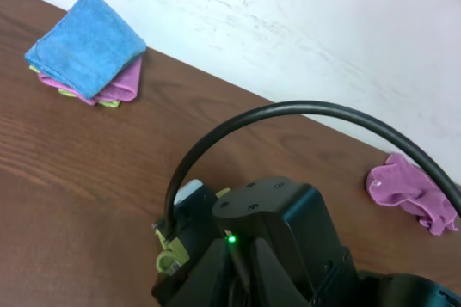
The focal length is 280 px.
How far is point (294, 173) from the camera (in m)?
0.576
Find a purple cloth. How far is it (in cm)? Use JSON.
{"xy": [401, 186], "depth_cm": 66.4}
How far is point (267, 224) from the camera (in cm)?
15.0
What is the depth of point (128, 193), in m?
0.412
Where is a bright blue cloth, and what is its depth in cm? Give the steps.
Location: (91, 45)
Edges: (56, 79), (119, 17)
Span in the image = √((119 − 56)² + (79 − 17)²) = 88 px
True span ≈ 13.8 cm
Depth = focal length × true span ÷ span in the image = 280 × 13.8 ÷ 88 = 43.9 cm
